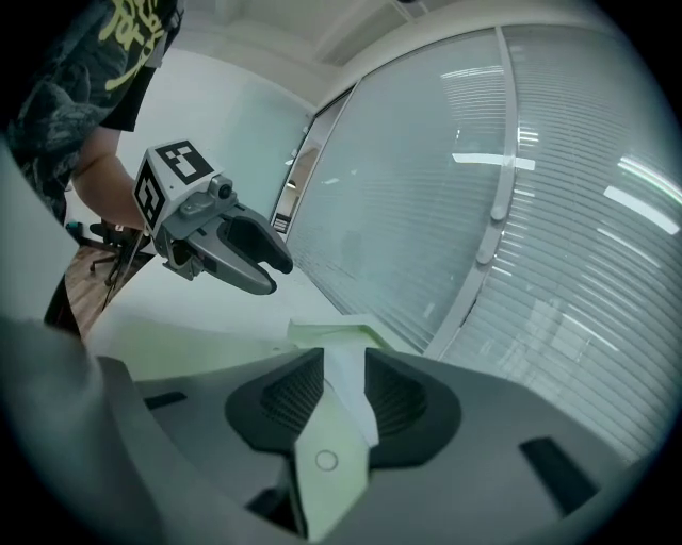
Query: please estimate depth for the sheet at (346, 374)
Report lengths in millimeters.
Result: 251 mm
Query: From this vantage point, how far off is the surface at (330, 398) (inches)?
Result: 7.9 in
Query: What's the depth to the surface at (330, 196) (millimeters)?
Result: 761 mm
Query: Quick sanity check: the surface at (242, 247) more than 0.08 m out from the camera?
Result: yep
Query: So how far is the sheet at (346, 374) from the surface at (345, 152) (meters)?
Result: 0.939 m
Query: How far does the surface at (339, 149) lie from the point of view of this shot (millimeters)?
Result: 803 mm
